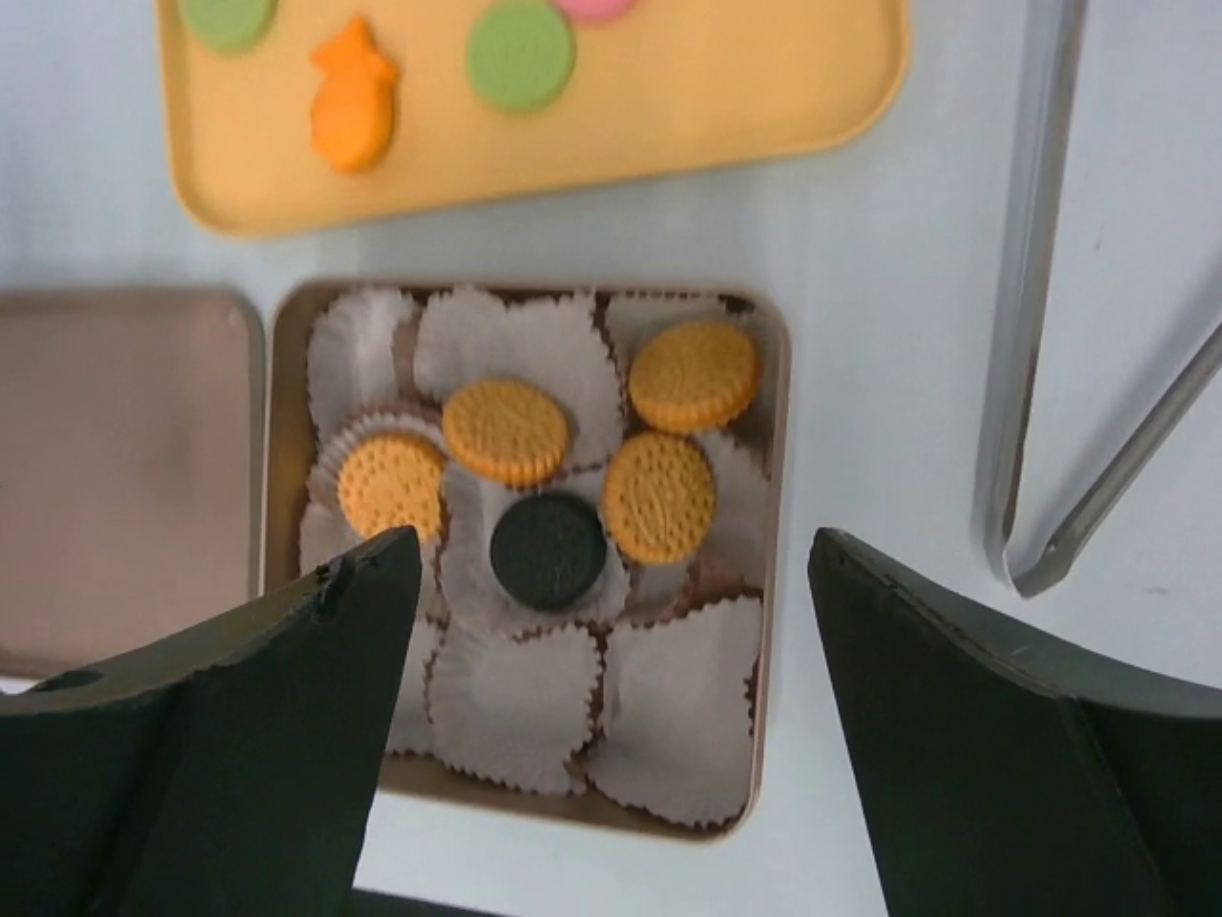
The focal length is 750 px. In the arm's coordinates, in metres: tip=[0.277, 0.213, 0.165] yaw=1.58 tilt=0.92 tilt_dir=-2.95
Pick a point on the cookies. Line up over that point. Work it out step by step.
Cookies: pixel (659, 491)
Going straight down, the gripper lands at: (697, 513)
Offset right in the picture: about -0.013 m
Offset up in the picture: about 0.008 m
Picture right, in the arm's axes = (cos(yaw), sin(yaw)) = (cos(1.58), sin(1.58)) = (-0.009, 1.000)
Picture up, in the arm's axes = (-sin(yaw), cos(yaw)) = (-1.000, -0.009)
Move = offset right * picture right + offset up * picture up = -0.013 * (-0.009, 1.000) + 0.008 * (-1.000, -0.009) = (-0.008, -0.013) m
Goal = tip + move = (0.277, 0.213) + (-0.008, -0.013) = (0.269, 0.200) m
Length of the move = sqrt((-0.008)^2 + (-0.013)^2) = 0.015 m
Lined up to begin with (within 0.02 m)? 0.015 < 0.02, so yes
